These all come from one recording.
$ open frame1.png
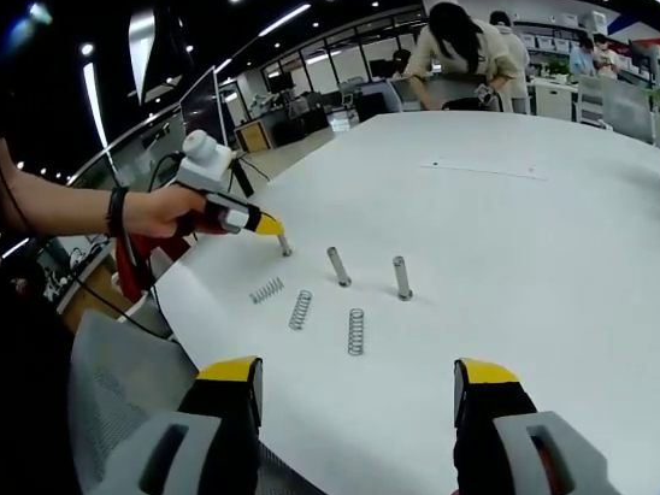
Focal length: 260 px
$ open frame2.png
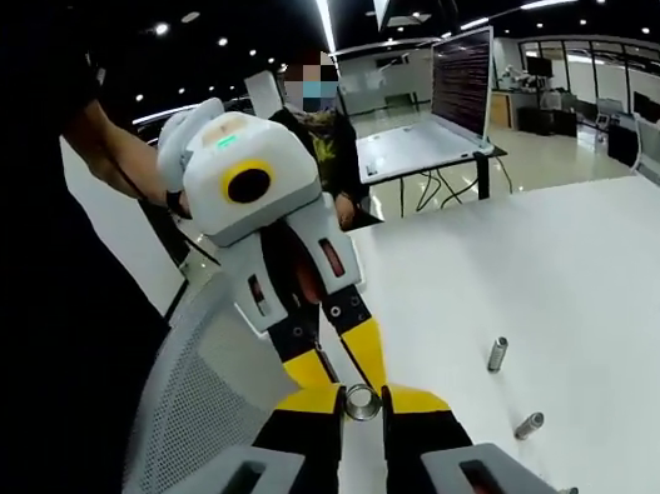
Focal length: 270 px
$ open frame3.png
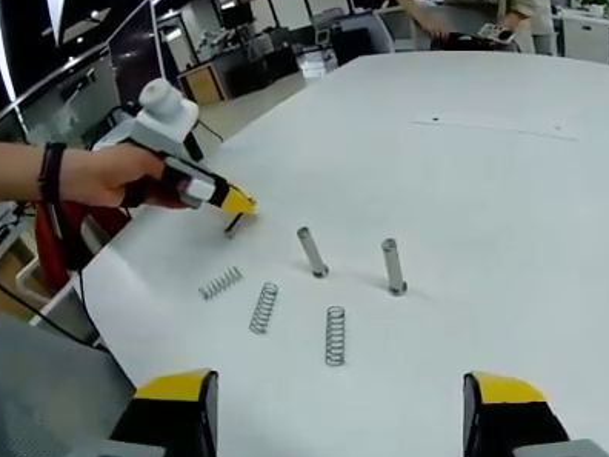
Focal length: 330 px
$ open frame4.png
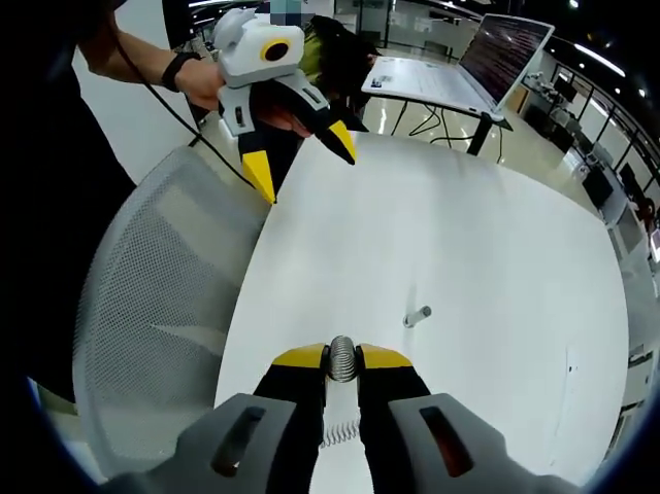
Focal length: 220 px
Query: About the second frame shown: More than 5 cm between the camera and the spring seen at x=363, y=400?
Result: Yes.
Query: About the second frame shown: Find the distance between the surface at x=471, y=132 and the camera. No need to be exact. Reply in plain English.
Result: It's 44 cm away.
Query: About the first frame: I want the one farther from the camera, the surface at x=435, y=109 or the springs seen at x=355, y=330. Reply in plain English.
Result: The surface at x=435, y=109, it's more distant.
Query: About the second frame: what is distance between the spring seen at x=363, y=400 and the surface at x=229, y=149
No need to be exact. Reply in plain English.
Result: Around 13 cm.
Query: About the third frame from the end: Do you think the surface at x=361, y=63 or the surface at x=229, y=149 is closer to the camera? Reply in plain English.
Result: It's the surface at x=229, y=149.
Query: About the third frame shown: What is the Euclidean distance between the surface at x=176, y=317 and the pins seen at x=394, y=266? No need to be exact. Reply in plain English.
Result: Estimated: 25 cm.
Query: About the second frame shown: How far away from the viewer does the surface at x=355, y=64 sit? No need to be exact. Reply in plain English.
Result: I'd say 480 cm.
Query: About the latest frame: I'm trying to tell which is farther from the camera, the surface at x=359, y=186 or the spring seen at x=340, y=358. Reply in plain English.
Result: The surface at x=359, y=186 sits farther back.
